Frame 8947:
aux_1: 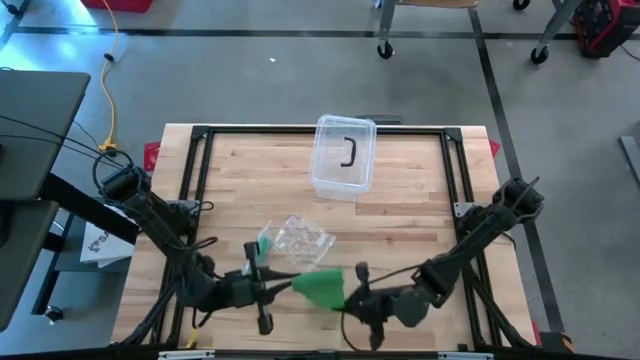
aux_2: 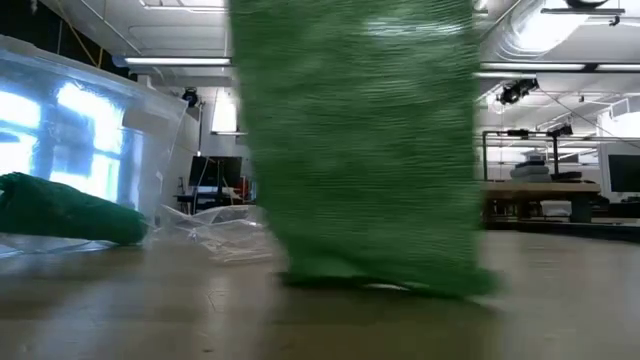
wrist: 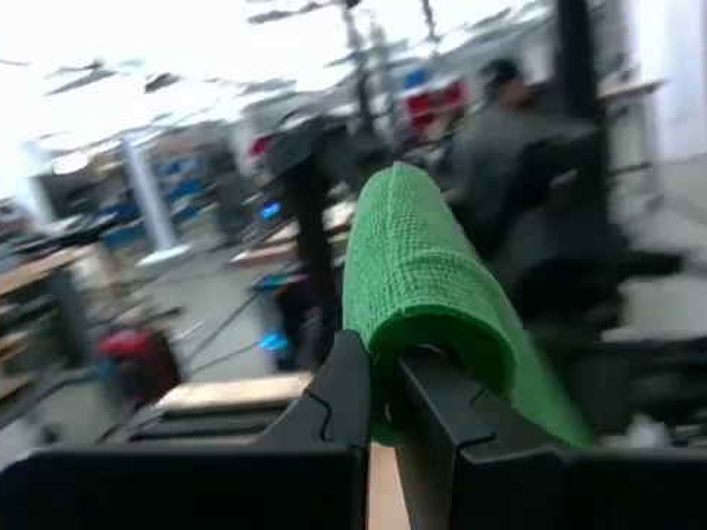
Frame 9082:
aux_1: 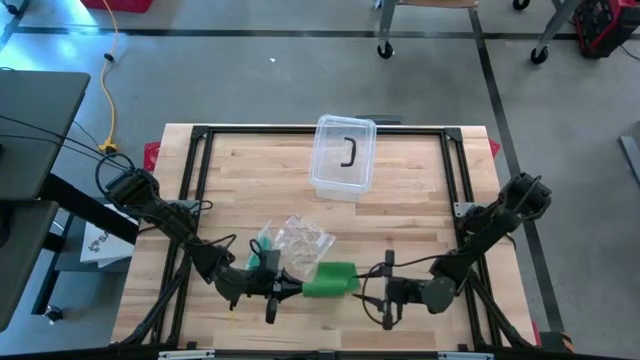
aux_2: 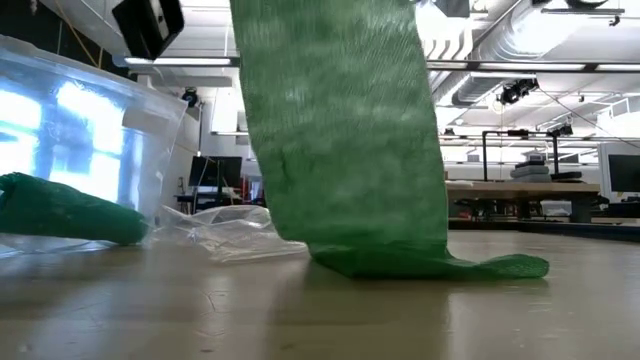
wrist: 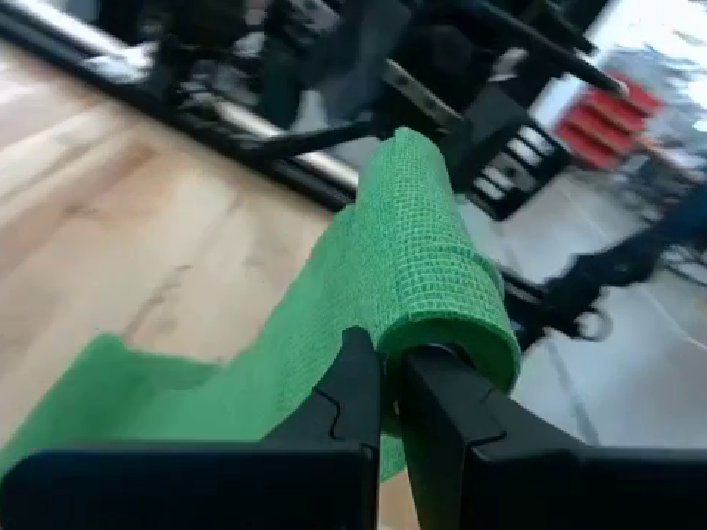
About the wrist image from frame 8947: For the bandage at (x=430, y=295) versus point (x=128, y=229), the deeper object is point (x=128, y=229).
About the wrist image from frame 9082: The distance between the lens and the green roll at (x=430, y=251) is 0.11 meters.
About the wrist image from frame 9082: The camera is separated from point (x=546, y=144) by 0.26 meters.
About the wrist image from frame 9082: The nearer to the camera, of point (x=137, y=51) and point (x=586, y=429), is point (x=137, y=51).
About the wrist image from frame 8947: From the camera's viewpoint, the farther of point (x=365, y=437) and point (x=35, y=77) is point (x=35, y=77).
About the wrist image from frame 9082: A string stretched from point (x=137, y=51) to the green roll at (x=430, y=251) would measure 0.67 meters.
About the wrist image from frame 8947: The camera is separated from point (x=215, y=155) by 4.88 meters.
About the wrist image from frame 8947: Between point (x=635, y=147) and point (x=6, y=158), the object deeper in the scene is point (x=635, y=147).
